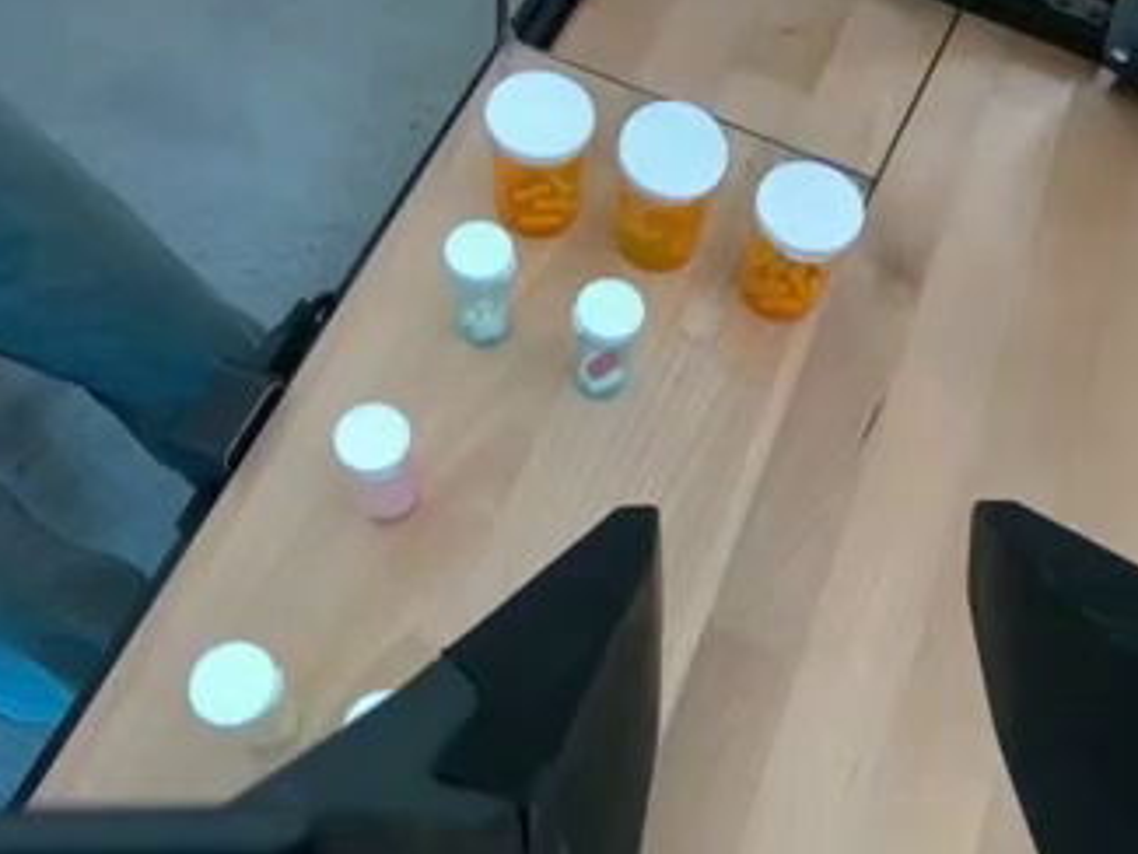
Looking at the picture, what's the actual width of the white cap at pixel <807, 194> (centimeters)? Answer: Roughly 4.4 centimeters.
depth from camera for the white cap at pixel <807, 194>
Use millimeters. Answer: Roughly 475 millimeters.
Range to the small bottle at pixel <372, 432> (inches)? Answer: Roughly 15.9 inches.
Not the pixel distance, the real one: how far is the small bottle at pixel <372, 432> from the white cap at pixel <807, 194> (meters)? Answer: Roughly 0.199 meters.
